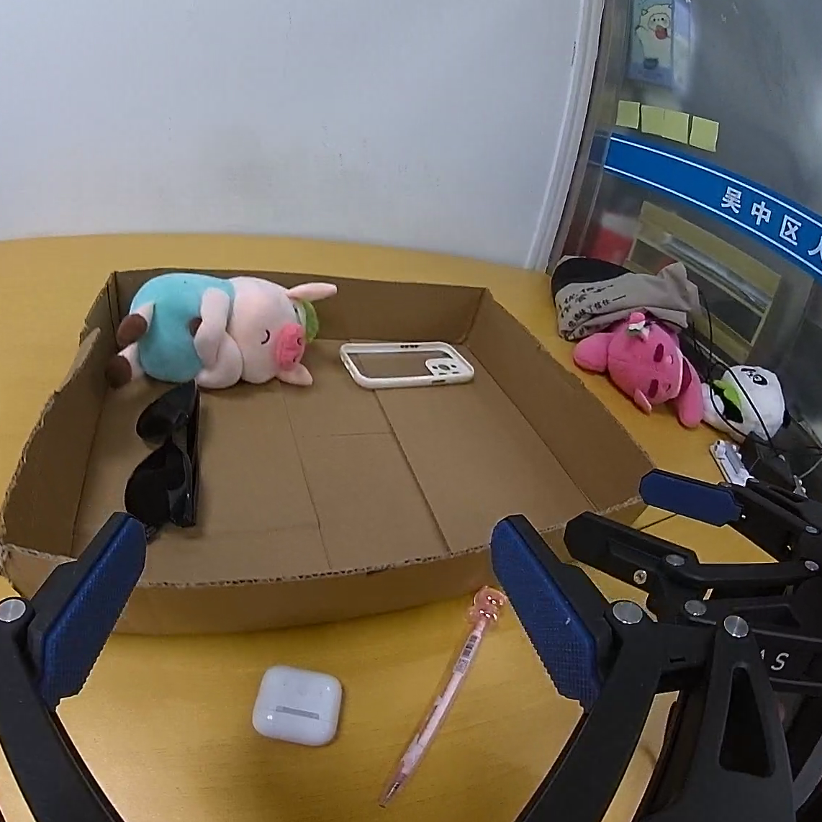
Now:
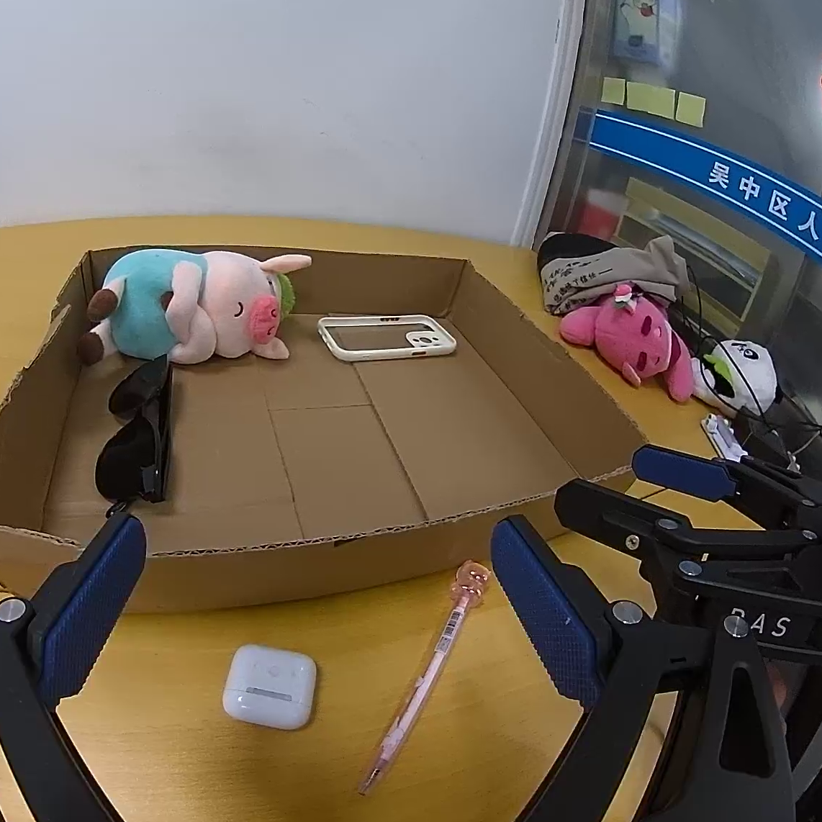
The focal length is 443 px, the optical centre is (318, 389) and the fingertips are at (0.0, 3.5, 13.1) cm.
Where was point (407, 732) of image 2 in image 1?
[426, 747]
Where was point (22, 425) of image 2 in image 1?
[53, 447]
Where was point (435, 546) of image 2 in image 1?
[456, 574]
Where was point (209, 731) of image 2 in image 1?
[237, 747]
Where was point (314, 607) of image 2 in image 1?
[339, 629]
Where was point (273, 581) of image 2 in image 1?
[305, 608]
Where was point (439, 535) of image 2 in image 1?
[461, 564]
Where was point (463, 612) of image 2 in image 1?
[480, 635]
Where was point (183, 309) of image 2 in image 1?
[211, 335]
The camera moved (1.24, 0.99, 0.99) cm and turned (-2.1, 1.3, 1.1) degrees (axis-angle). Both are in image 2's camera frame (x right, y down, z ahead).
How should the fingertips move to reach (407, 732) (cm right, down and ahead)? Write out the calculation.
In image 1: (426, 747)
Lens distortion: too large to triangulate
Depth ≈ 17.6 cm
Right of the camera ≈ 4.6 cm
Down from the camera ≈ 17.8 cm
From the fingertips = (right, down, depth) - fingertips = (4.6, 17.8, 17.6) - (0.0, 3.5, 13.1) = (4.6, 14.3, 4.5) cm
Would the fingertips close on that exact spot? no
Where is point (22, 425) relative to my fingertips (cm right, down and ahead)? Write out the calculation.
In image 1: (53, 447)
Lens distortion: too large to triangulate
Depth ≈ 23.1 cm
Right of the camera ≈ -18.5 cm
Down from the camera ≈ 2.2 cm
From the fingertips = (right, down, depth) - fingertips = (-18.5, 2.2, 23.1) - (0.0, 3.5, 13.1) = (-18.5, -1.3, 10.0) cm
Would the fingertips close on that exact spot? no
